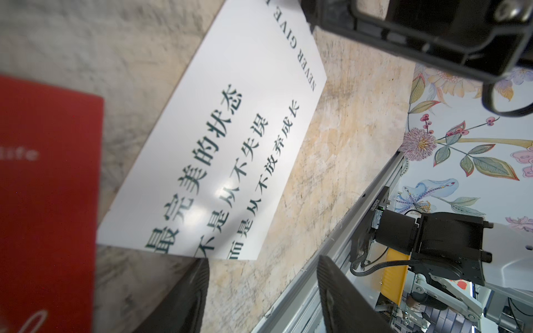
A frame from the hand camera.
Laying a cloth over one half of the frame, right or left, which half leaves the red photo card at column 50, row 118 covered? -> Left.
Which border of the frame, right or left, lies nearest the red photo card at column 50, row 118? -> Left.
With only the camera's flash lighting them and equally reflective surfaces, which should I tell someone will look dimmer, the red photo card at column 50, row 118 or the white card at column 252, row 81? -> The white card.
